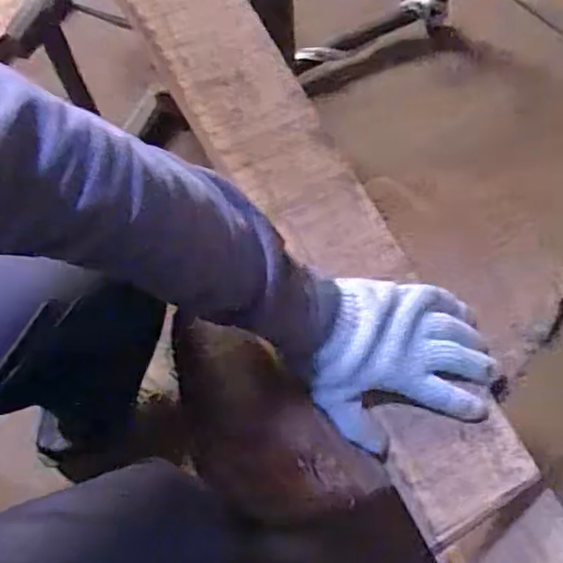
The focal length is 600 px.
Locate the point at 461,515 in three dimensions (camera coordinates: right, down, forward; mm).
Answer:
(144, 188, 498)

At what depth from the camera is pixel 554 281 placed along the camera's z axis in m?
0.928

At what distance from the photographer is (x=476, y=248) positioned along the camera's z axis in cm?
119.2

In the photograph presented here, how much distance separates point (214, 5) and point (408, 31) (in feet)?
1.894

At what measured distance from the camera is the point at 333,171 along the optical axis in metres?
0.582

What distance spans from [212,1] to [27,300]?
0.396 metres

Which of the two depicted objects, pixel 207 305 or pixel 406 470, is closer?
pixel 207 305

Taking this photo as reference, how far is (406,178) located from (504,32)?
0.368m

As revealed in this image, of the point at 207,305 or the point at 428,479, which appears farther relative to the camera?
the point at 428,479

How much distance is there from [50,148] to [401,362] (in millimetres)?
328

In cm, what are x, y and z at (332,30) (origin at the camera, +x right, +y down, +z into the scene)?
(10.4, -52.4, 125.0)

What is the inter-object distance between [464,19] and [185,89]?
86.7 centimetres

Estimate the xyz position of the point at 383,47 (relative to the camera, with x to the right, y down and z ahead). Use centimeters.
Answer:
(18.4, -42.8, 110.0)

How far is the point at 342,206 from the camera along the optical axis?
0.578 m

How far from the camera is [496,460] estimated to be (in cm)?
51.7

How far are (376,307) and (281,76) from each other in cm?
26.5

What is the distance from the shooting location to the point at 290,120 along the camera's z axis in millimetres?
589

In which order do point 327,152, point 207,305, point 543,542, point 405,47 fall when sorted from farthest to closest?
1. point 405,47
2. point 327,152
3. point 543,542
4. point 207,305

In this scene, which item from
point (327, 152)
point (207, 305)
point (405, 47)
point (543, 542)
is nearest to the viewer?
point (207, 305)

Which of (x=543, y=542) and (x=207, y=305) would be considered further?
(x=543, y=542)

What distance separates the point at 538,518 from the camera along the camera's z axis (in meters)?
0.508

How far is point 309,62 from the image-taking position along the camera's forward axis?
42.19 inches

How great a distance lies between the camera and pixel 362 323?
49.9cm
